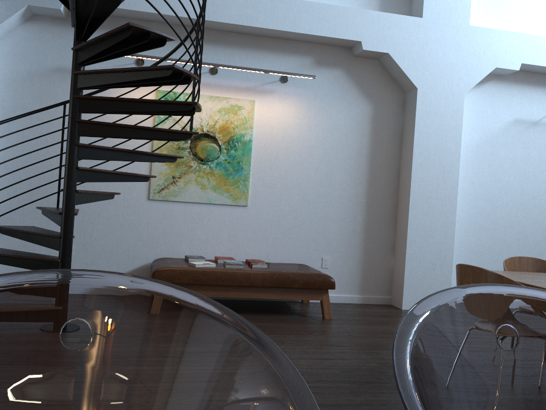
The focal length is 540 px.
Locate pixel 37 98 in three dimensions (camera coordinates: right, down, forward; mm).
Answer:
(-2467, -1113, 5581)

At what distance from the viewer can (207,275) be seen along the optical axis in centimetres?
509

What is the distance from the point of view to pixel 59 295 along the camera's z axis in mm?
675

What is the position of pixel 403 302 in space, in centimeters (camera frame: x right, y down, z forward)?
(150, 112, 620)

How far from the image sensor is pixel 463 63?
6302mm

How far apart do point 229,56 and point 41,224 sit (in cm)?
272

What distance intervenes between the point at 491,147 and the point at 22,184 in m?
5.49

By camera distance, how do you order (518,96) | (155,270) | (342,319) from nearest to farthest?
(155,270) → (342,319) → (518,96)

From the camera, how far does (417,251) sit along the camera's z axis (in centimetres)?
622

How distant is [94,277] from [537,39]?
7.06 meters

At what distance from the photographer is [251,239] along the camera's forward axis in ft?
20.0

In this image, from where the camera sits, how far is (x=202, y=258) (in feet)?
18.4

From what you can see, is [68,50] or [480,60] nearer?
[68,50]

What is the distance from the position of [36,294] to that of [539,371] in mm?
735

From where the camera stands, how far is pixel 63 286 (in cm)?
68

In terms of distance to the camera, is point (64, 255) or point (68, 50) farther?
point (68, 50)

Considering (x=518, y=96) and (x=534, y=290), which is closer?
(x=534, y=290)

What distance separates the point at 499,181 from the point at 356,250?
207cm

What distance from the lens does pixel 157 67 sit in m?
3.84

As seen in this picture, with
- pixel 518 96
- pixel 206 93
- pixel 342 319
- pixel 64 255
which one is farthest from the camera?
pixel 518 96

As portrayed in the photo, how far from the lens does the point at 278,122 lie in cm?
614

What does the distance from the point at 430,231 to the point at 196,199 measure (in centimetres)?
272

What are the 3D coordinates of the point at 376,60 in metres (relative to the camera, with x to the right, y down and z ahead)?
(1.22, -1.71, 6.39)
